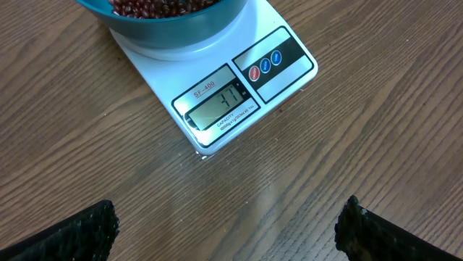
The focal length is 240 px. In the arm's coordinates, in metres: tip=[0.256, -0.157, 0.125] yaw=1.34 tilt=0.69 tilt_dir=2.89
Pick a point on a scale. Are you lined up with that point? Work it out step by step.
Scale: pixel (163, 71)
Where the gripper would land if lowered vertically: (227, 199)
Gap right in the image ≈ -0.065 m
Gap up in the image ≈ 0.118 m
Image right, in the arm's axes = (cos(yaw), sin(yaw)) = (cos(1.34), sin(1.34)) = (0.229, 0.973)
Image up, in the arm's axes = (-sin(yaw), cos(yaw)) = (-0.973, 0.229)
Move = gap right · image right + gap up · image up = -0.065 · (0.229, 0.973) + 0.118 · (-0.973, 0.229) = (-0.130, -0.036) m
Target = tip + move = (0.256, -0.157) + (-0.130, -0.036) = (0.126, -0.193) m
Length of the move = √((-0.130)² + (-0.036)²) = 0.135 m
Lined up (within 0.02 m)? 0.135 ≥ 0.02, so no
